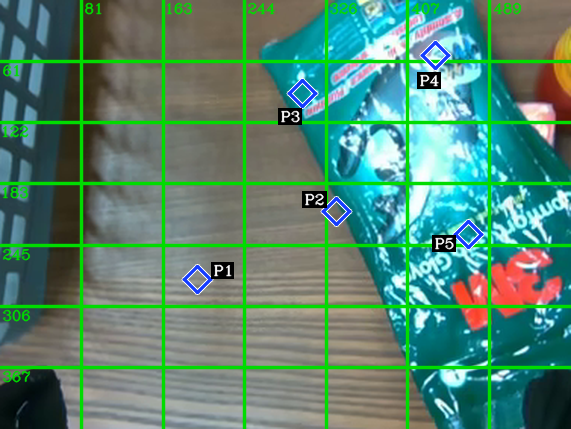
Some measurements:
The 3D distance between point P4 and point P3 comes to 91mm.
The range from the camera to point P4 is 294mm.
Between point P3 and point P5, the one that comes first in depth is point P5.
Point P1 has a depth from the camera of 344mm.
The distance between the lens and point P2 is 336mm.
